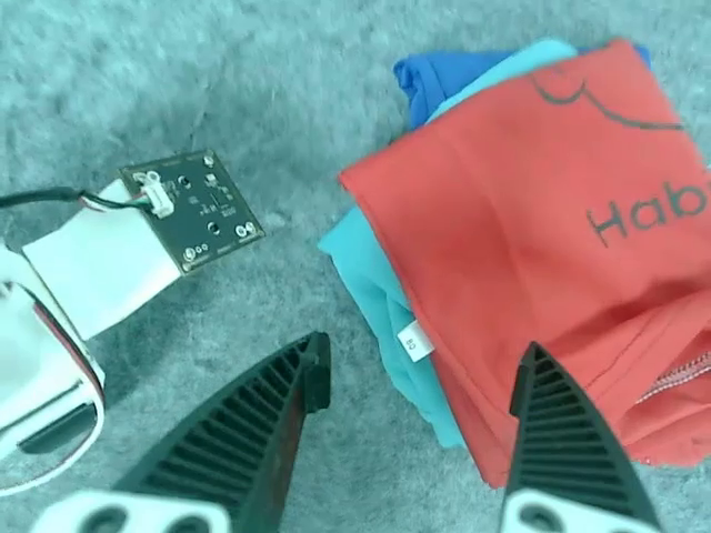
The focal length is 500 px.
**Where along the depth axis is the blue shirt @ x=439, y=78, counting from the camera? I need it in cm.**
22.4 cm

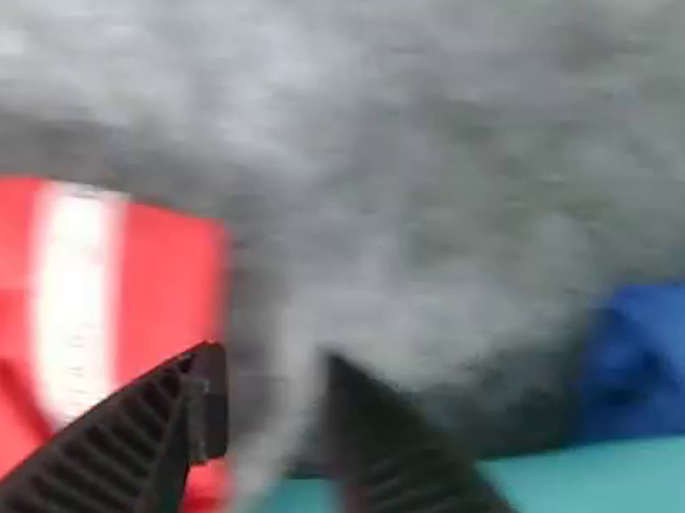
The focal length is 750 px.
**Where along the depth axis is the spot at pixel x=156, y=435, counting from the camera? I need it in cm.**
10.7 cm

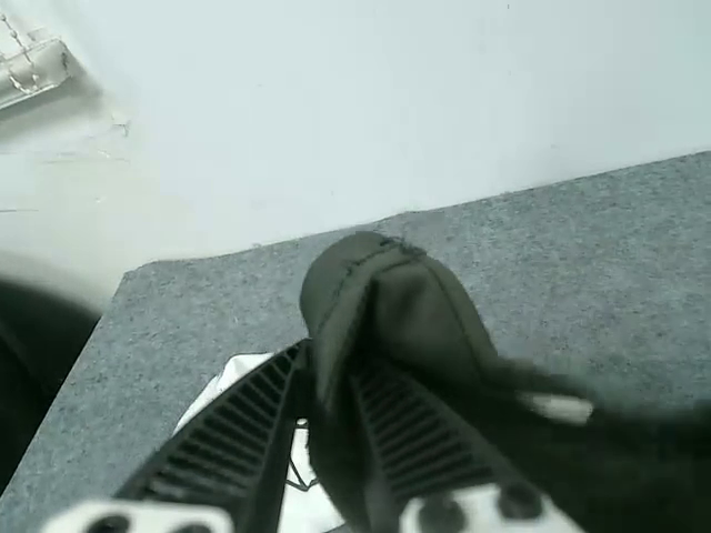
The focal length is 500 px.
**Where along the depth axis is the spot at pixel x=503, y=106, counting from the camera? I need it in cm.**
46.5 cm

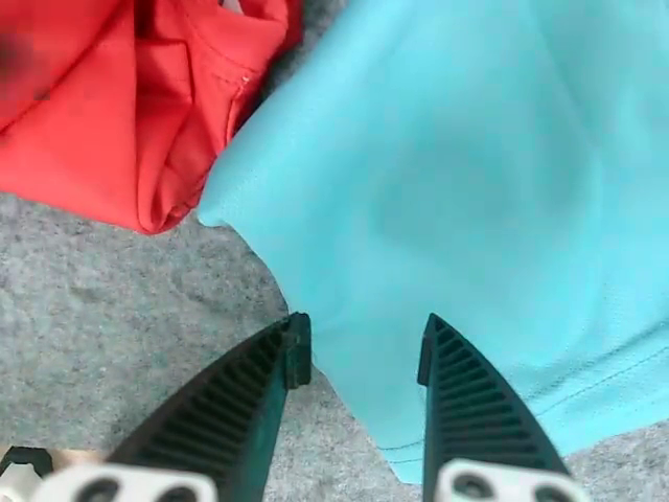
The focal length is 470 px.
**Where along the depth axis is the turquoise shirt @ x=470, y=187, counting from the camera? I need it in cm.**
15.8 cm

